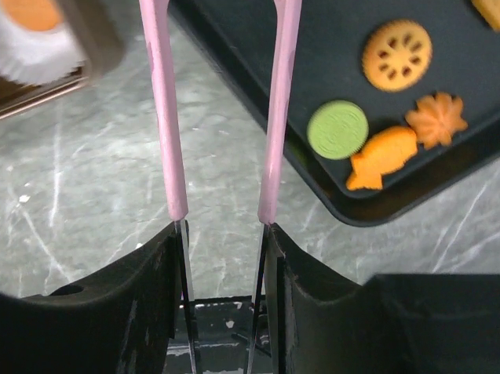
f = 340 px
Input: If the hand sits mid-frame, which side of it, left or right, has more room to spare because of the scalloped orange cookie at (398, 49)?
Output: Left.
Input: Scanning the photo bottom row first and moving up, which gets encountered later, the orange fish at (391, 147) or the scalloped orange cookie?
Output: The scalloped orange cookie.
